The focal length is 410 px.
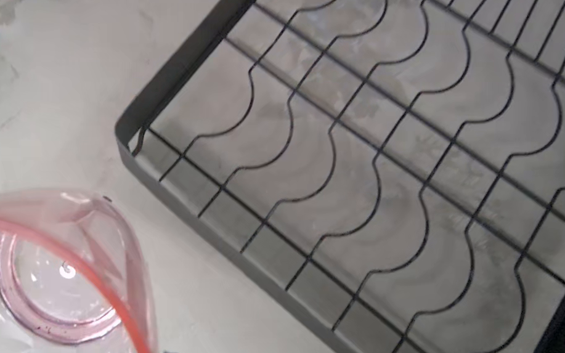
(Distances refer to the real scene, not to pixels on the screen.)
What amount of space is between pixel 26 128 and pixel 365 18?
0.956ft

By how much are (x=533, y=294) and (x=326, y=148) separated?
15.9cm

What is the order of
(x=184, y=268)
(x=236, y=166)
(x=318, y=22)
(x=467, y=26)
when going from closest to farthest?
(x=184, y=268)
(x=236, y=166)
(x=318, y=22)
(x=467, y=26)

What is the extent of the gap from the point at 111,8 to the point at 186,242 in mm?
199

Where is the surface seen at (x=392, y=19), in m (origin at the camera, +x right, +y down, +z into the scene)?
(0.083, -0.122, 0.381)

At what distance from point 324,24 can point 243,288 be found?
0.688ft

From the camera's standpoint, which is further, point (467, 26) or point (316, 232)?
point (467, 26)

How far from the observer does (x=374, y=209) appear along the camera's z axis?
0.336 m

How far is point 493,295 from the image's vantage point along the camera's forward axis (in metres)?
0.343

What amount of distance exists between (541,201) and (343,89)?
0.151 m

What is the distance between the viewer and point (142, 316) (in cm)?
9.8

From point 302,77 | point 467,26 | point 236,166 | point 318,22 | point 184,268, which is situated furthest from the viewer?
point 467,26

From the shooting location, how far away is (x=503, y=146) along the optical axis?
37.3 cm

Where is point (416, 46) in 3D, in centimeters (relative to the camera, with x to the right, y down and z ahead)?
(10.0, -9.9, 37.8)

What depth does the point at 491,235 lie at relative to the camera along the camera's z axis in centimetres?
35.3

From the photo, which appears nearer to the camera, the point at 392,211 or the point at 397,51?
the point at 392,211

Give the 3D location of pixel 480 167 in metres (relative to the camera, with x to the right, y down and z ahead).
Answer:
(0.135, -0.008, 0.365)

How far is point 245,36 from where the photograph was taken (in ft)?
1.153

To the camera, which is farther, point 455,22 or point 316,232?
point 455,22

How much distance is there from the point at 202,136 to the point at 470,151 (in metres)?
0.197

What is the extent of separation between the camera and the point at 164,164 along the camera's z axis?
0.311 meters

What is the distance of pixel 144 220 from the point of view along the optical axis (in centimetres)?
29.8

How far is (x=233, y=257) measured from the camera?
0.990 ft
